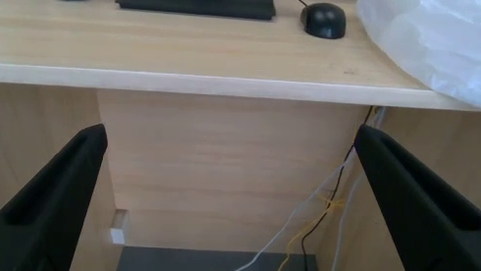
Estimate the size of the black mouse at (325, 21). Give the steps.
Real size ≈ 5.5 cm
Edge pixels: (301, 21), (346, 21)
Size in the image = 346 - 301 = 45 px
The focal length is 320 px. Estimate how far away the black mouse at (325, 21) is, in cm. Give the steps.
Depth = focal length * real size / size in the image = 320 * 5.5 / 45 = 39.1 cm
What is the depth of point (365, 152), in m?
0.126
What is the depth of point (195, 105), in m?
0.814
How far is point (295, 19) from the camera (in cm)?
46.0
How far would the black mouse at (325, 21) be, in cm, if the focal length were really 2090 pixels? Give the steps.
Depth = focal length * real size / size in the image = 2090 * 5.5 / 45 = 255.4 cm
